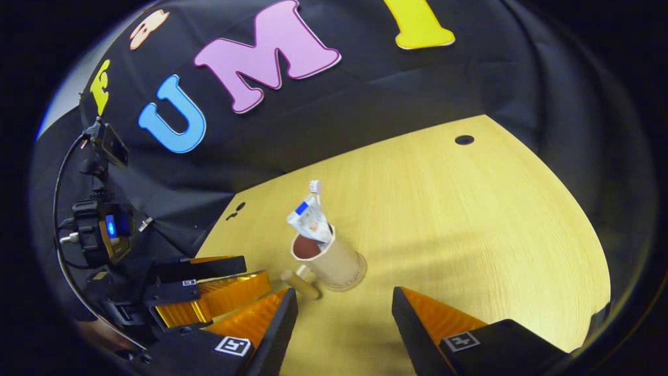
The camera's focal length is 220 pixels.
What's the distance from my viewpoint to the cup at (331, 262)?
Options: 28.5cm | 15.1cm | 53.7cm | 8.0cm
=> 28.5cm
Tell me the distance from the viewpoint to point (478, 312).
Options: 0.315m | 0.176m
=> 0.176m
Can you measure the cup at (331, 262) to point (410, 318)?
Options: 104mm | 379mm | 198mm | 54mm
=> 198mm
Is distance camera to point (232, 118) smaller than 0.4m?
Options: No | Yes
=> No
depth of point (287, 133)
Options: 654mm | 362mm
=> 654mm
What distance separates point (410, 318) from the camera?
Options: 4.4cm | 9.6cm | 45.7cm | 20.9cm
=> 9.6cm
